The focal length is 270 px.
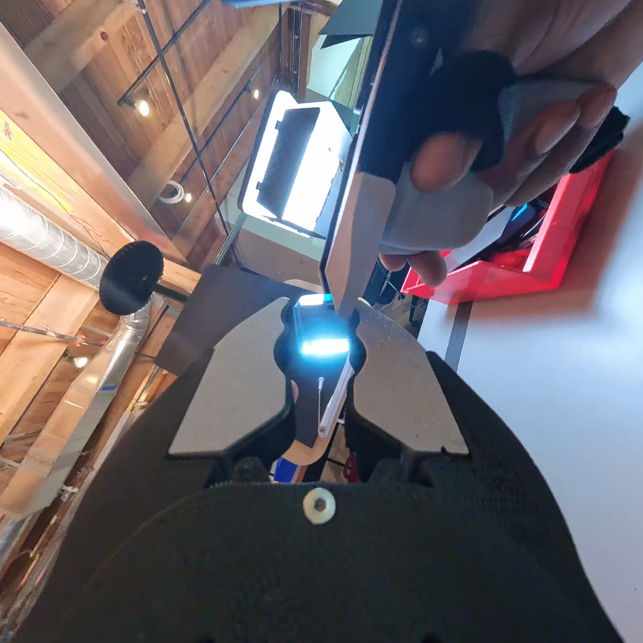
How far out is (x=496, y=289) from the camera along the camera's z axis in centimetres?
38.3

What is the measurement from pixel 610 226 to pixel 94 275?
275.4cm

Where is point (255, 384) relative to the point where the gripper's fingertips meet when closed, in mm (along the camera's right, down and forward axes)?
(-19, 28, -64)

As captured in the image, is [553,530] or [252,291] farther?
[252,291]

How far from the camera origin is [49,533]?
9.941ft

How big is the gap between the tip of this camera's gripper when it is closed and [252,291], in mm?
522

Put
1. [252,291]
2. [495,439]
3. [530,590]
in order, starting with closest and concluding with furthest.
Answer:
[530,590], [495,439], [252,291]

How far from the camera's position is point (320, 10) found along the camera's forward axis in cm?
404.4

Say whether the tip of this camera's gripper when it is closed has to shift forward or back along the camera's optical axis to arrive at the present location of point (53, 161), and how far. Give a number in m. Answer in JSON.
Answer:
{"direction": "forward", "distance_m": 1.577}

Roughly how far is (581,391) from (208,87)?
15.143 ft

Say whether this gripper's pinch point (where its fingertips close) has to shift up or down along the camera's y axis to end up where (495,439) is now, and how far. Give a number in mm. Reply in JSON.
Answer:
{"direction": "down", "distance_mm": 38}

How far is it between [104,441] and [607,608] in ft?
17.611

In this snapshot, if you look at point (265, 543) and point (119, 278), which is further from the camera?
point (119, 278)

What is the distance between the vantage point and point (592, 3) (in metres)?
0.077

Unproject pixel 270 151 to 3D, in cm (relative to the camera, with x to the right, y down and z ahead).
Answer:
(-9.1, -30.0, 47.5)

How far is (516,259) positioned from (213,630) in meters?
0.481

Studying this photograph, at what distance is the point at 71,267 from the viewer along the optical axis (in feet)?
6.208

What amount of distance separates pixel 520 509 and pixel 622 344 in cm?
28.5

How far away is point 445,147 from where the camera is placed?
85 millimetres

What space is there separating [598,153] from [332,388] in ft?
1.477

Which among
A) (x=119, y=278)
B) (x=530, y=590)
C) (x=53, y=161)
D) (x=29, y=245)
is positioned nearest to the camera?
(x=530, y=590)

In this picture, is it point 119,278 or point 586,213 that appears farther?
point 119,278

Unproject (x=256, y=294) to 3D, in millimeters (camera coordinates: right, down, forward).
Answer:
(-151, -63, 629)

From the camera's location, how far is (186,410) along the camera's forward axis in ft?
0.236

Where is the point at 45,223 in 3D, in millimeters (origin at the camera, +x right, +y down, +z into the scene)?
(-1658, -589, 1618)

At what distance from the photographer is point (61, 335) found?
7.649 feet

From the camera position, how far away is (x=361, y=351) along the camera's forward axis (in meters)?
0.097
